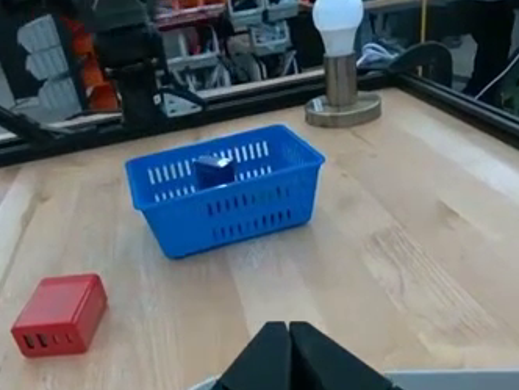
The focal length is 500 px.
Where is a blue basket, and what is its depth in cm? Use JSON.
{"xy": [200, 220], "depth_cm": 40.8}
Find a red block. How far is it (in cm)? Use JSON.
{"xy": [55, 325], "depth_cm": 32.6}
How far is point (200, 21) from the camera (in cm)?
222.5
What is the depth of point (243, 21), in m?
2.19
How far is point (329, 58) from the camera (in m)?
0.64
